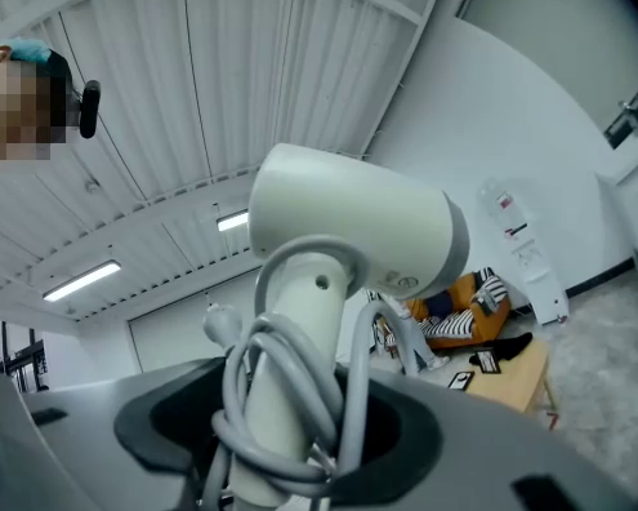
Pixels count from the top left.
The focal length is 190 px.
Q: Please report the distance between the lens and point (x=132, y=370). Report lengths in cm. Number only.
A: 190.6
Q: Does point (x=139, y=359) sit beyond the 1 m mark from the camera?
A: Yes
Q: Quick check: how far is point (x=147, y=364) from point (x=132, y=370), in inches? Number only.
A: 11.5
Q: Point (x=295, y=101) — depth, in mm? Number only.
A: 1515
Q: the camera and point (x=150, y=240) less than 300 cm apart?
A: Yes
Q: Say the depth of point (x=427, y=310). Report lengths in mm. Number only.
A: 2345
